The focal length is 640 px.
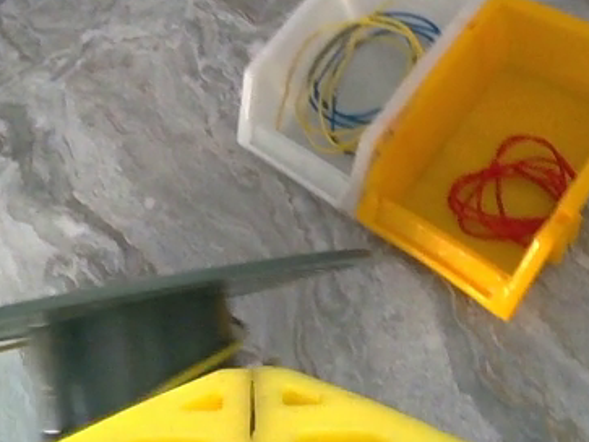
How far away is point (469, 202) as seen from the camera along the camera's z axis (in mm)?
456

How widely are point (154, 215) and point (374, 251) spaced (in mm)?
194

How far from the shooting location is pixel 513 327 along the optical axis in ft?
1.402

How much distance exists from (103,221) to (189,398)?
0.502 meters

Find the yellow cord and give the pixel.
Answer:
(208, 363)

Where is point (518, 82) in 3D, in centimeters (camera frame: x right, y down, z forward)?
(16.6, -10.4, 47.6)

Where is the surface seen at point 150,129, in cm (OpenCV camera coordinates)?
(-13.6, -8.6, 58.1)

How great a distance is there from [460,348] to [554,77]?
20.1 cm

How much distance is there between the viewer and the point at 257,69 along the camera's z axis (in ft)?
1.534

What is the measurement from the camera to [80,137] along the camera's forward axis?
60.4 centimetres

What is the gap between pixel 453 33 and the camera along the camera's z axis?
0.427m

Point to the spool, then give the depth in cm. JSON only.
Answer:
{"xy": [130, 329], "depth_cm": 20.7}

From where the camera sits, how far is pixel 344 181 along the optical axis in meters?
0.449

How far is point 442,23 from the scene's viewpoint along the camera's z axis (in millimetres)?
471

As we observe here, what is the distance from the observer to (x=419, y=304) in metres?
0.451

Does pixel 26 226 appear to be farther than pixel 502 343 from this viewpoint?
Yes

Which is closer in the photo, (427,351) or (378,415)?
(378,415)

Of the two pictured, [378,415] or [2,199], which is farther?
[2,199]

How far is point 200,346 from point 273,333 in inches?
10.28
